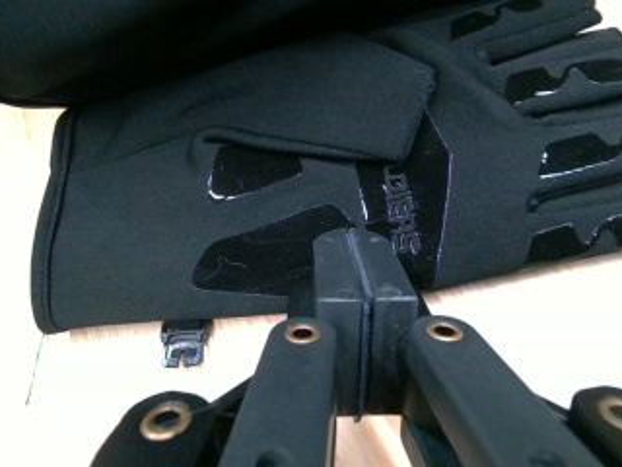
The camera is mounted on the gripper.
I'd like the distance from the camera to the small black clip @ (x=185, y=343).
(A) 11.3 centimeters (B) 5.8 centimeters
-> A
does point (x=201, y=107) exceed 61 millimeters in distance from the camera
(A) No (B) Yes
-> B
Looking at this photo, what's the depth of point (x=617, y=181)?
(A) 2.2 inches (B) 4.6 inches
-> B
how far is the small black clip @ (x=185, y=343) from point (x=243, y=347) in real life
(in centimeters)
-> 1.7 centimeters
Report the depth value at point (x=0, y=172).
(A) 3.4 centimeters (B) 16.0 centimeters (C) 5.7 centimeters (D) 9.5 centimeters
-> B
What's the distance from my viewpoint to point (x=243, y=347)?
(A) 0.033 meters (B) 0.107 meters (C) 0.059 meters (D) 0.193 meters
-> B
